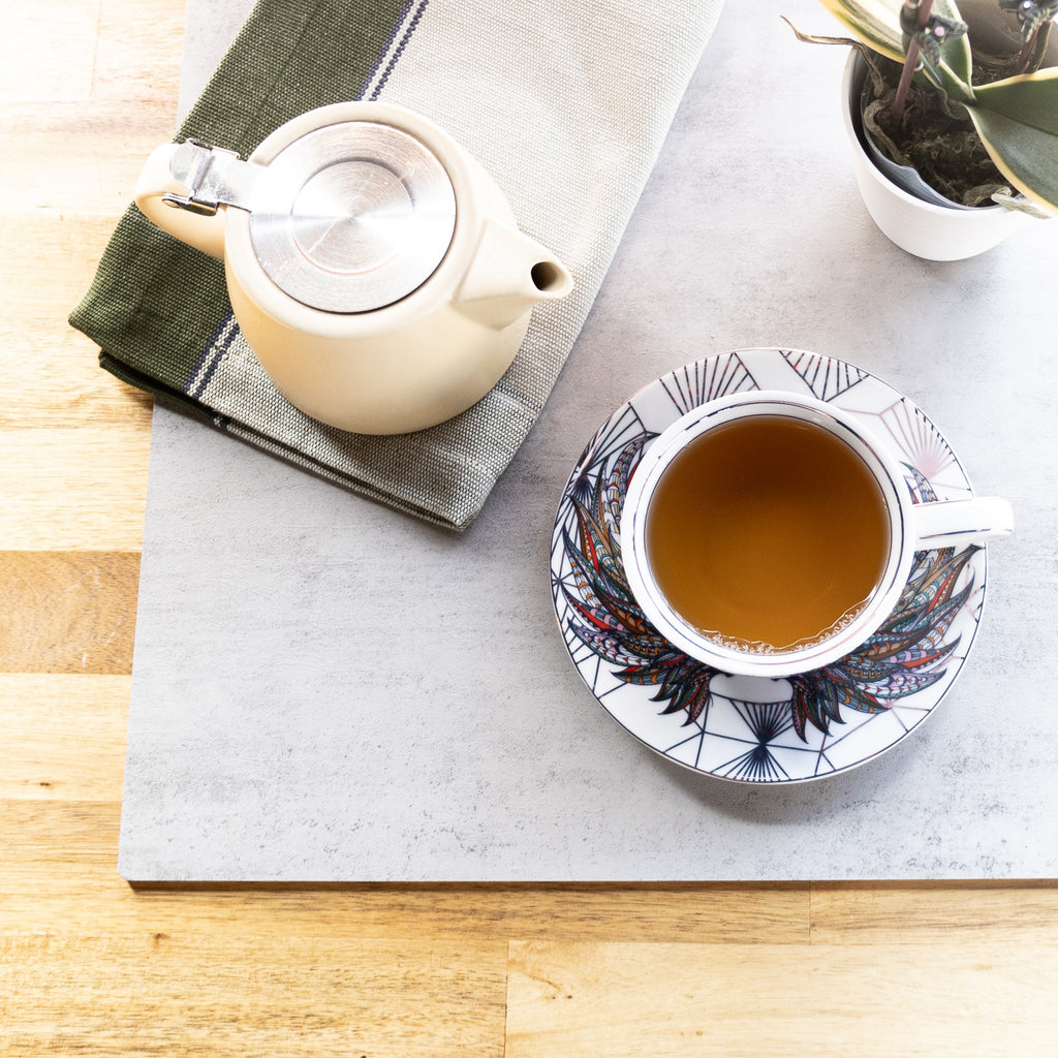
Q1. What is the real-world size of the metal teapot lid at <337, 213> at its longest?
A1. About 9.0 centimetres

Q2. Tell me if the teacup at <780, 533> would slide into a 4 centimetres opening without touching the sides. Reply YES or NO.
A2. NO

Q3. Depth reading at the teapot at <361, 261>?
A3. About 48.5 centimetres

